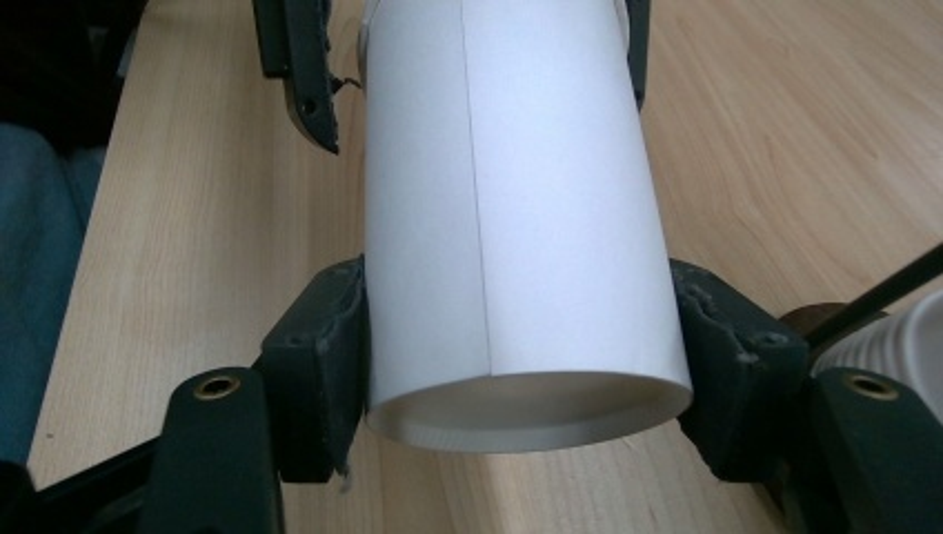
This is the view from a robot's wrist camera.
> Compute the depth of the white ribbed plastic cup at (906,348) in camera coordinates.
14.5 cm, roughly.
